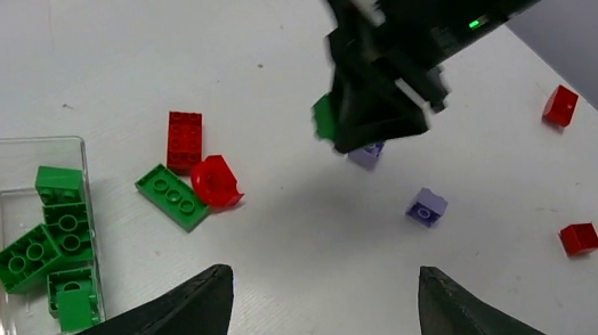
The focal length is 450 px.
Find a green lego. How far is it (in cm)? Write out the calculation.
Location: (24, 263)
Opposite edges: (14, 241), (41, 282)
Size in pixels = √((41 − 14)² + (282 − 241)²) = 49 px
Real size ≈ 3.7 cm
Distance from the camera = focal length × real size ÷ size in pixels = 450 × 3.7 ÷ 49 = 34.0 cm
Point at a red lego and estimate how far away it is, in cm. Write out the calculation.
Location: (184, 124)
Opposite edges: (167, 142), (200, 144)
Size in pixels = √((200 − 167)² + (144 − 142)²) = 33 px
Real size ≈ 3.0 cm
Distance from the camera = focal length × real size ÷ size in pixels = 450 × 3.0 ÷ 33 = 40.9 cm
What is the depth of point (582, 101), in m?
0.656
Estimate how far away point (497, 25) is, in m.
0.259
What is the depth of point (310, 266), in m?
0.430
